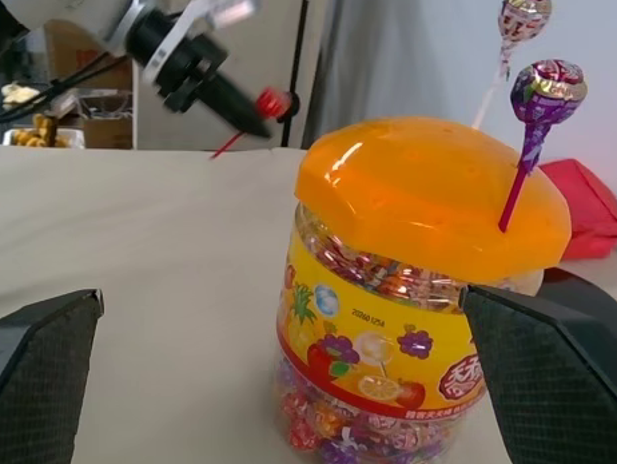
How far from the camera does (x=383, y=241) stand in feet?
0.827

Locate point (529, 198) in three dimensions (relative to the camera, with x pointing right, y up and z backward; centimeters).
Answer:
(10.5, 1.6, -26.3)

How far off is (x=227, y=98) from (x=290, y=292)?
181mm

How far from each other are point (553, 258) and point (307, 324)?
0.427ft

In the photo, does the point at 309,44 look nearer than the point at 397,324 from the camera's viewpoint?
No

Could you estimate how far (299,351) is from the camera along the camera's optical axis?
0.309 m

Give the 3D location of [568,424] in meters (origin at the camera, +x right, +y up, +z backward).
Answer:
(0.035, -0.026, -0.072)

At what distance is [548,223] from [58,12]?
35.3cm

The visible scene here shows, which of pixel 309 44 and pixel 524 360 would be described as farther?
pixel 309 44

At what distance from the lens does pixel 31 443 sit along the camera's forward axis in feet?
0.216

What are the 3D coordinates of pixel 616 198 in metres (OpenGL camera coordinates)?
(0.402, 0.043, -0.730)

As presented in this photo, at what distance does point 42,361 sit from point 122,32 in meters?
0.385

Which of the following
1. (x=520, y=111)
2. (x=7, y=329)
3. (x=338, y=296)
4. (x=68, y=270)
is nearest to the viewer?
(x=7, y=329)

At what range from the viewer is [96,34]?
0.398 m

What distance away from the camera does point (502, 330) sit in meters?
0.092

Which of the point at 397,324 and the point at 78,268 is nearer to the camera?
the point at 397,324

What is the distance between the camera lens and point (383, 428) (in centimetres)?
30.9

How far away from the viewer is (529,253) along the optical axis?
257 mm

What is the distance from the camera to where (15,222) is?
52.8 cm

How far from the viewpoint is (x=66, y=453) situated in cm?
7.8

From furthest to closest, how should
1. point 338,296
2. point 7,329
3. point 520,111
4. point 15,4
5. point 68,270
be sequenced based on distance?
point 68,270 → point 15,4 → point 338,296 → point 520,111 → point 7,329

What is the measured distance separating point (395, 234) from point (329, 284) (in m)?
0.049

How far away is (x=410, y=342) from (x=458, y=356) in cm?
2.8
